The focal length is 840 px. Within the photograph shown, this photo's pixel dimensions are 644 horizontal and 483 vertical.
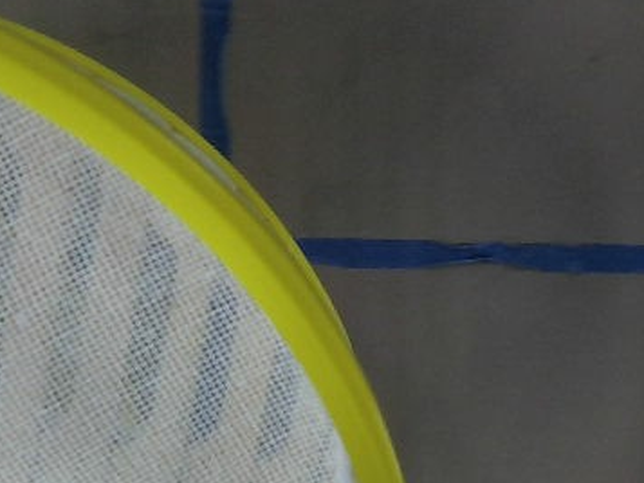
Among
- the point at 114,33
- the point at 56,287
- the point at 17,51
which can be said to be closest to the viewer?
the point at 17,51

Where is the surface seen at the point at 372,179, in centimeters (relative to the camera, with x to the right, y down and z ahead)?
(1.7, -2.1, 28.3)

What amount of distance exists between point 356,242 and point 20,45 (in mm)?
172

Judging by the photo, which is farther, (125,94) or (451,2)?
(451,2)

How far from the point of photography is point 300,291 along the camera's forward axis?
0.438 feet

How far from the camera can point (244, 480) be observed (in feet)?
0.548

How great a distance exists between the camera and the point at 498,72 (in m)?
0.280

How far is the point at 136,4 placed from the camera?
0.275 m

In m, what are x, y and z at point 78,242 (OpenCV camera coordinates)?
(-0.046, 0.000, 0.160)

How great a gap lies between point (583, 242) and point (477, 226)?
0.037 m

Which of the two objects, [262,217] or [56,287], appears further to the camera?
[56,287]

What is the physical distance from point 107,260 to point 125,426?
1.36 inches

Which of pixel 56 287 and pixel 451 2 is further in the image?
pixel 451 2

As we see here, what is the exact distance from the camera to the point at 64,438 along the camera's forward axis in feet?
0.554

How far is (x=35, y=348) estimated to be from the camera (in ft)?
0.542

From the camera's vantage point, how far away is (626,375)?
0.960ft

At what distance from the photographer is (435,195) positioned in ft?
0.931

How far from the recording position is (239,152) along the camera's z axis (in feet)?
0.921

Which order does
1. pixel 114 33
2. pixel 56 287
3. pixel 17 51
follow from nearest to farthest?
1. pixel 17 51
2. pixel 56 287
3. pixel 114 33

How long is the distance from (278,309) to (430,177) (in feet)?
0.524

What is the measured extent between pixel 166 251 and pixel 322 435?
0.046 metres

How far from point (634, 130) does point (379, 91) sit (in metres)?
0.087

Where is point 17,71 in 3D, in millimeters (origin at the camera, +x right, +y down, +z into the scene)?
(-44, -24, 123)
